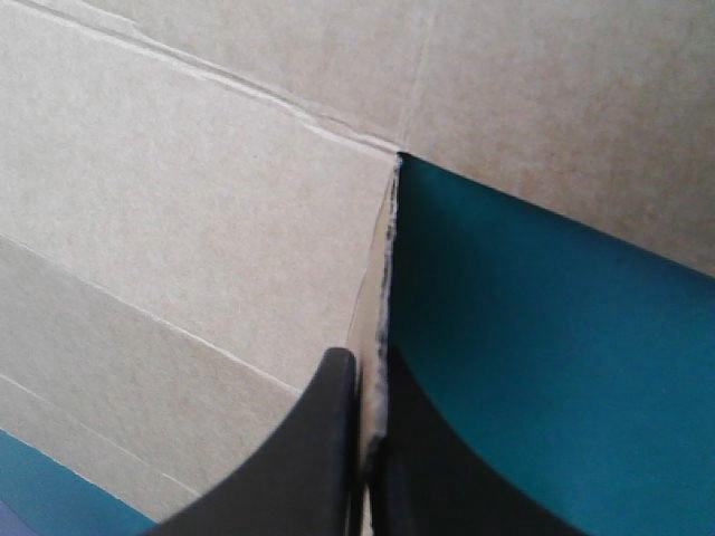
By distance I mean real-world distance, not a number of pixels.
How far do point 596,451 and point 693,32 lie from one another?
0.391 feet

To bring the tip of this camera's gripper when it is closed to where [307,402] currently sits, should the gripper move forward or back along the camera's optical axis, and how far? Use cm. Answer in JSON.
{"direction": "back", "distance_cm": 2.9}

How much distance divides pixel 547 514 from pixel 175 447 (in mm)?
281

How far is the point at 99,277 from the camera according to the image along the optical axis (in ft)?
0.792

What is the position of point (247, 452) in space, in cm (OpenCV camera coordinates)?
(-5.2, 10.2, 26.8)

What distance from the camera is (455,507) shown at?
0.065 metres

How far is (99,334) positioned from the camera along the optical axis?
0.272 meters

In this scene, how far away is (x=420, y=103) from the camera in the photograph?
129 millimetres

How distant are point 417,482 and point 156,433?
274 mm

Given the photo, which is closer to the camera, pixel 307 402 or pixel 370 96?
pixel 307 402

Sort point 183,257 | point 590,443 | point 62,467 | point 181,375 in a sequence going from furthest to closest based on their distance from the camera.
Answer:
point 62,467 > point 181,375 > point 183,257 > point 590,443

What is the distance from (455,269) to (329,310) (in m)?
0.051

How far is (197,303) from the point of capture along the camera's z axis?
8.58 inches

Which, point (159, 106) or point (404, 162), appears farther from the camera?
point (159, 106)

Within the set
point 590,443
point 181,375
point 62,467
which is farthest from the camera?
point 62,467

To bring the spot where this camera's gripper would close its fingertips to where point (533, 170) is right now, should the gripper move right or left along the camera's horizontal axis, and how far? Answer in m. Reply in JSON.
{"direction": "right", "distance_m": 0.039}

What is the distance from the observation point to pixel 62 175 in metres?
0.212

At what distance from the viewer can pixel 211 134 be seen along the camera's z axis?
16.5 cm

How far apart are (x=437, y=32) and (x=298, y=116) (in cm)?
4.5

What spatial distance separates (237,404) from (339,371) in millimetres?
159

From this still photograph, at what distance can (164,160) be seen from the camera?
18.1 cm

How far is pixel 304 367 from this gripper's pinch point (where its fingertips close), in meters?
0.089

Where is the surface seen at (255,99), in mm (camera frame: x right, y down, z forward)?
(-27, -39, 151)

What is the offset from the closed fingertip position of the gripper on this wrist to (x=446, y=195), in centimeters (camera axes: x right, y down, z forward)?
(2.1, -4.4, 1.7)

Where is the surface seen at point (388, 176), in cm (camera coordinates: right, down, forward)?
(0.8, -1.7, 14.4)

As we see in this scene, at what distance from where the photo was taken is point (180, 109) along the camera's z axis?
0.165 meters

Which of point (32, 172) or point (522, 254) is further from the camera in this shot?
point (32, 172)
